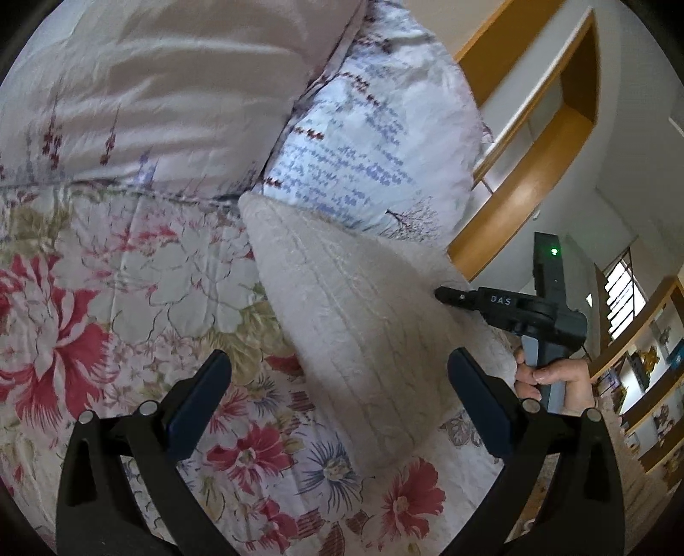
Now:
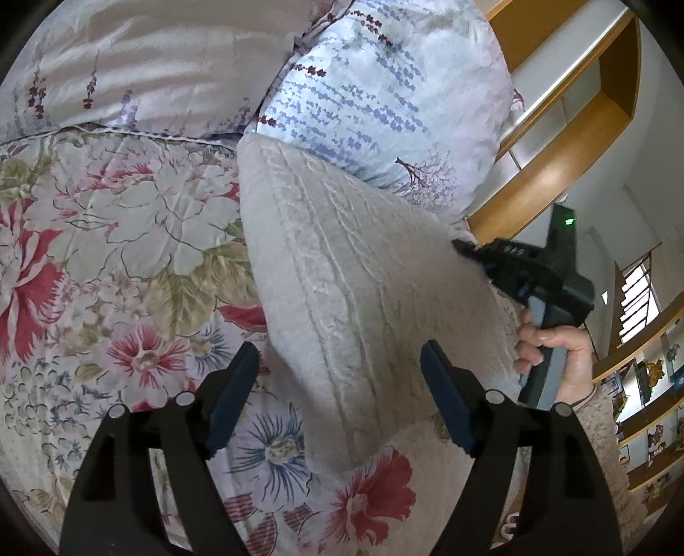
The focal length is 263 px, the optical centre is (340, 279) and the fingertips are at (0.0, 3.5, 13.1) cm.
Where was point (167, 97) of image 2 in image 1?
[184, 160]
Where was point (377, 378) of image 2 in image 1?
[397, 396]
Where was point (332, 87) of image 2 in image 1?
[330, 149]
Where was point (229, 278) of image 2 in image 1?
[267, 333]
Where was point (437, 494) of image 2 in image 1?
[461, 491]
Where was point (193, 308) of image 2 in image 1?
[244, 361]
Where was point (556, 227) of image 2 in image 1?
[541, 261]
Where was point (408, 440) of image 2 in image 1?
[430, 448]
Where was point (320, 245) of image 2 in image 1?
[330, 302]
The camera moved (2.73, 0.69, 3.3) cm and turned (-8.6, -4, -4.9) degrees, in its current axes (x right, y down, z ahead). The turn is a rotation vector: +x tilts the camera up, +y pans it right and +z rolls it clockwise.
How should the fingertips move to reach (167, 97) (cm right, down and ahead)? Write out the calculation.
Same point in image 1: (184, 160)
Lens distortion: too large to triangulate
Depth ≈ 13.9 cm
Right of the camera ≈ -14.0 cm
Down from the camera ≈ -14.8 cm
Offset = (right, down, depth) − fingertips = (-14.0, -14.8, 13.9) − (0.0, 3.5, 13.1) = (-14.0, -18.3, 0.8) cm
Between the fingers? no
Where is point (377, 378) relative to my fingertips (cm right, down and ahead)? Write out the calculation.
Same point in image 1: (397, 396)
Lens distortion: too large to triangulate
Depth ≈ 11.7 cm
Right of the camera ≈ 1.7 cm
Down from the camera ≈ 4.6 cm
Offset = (right, down, depth) − fingertips = (1.7, 4.6, 11.7) − (0.0, 3.5, 13.1) = (1.7, 1.1, -1.4) cm
Between the fingers? yes
